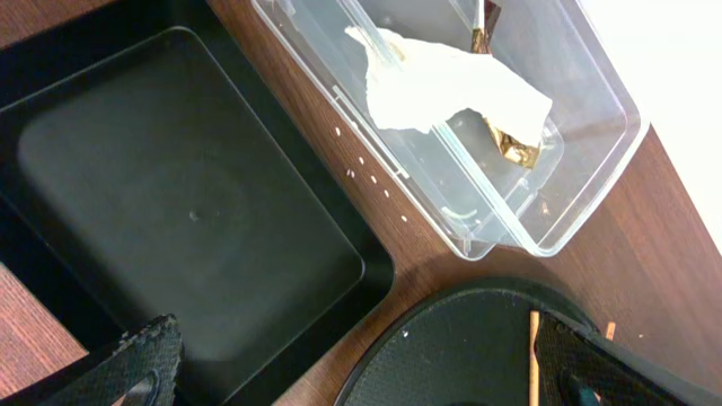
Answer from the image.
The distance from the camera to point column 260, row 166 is 29.5 cm.
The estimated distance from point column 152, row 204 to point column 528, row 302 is 36.4 cm.
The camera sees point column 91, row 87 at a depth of 25.7 cm.
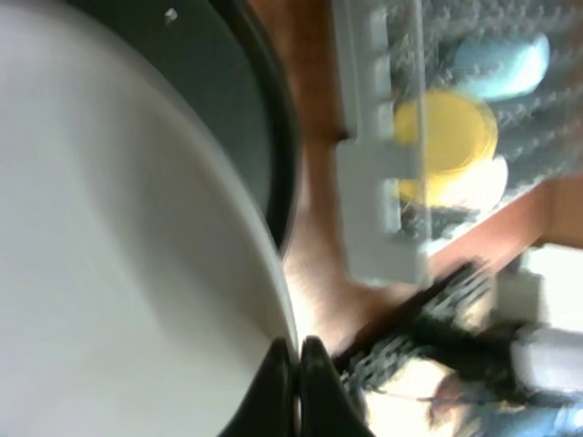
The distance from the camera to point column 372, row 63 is 34.9 cm.
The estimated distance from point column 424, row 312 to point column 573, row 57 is 48.3 cm.
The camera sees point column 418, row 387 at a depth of 57.4 cm.
